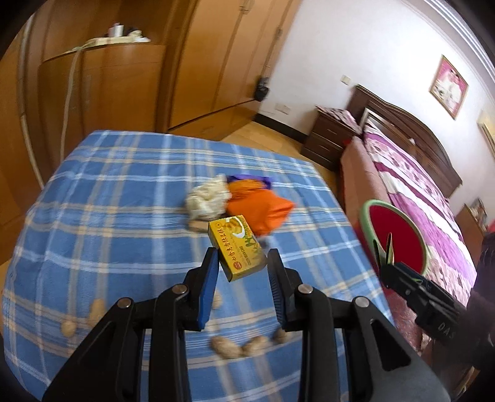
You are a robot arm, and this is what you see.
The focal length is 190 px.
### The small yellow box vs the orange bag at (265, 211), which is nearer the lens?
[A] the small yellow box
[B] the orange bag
[A]

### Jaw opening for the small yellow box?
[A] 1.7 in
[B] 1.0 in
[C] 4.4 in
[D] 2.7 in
[B]

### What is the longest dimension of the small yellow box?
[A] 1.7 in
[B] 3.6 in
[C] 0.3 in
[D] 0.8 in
[A]

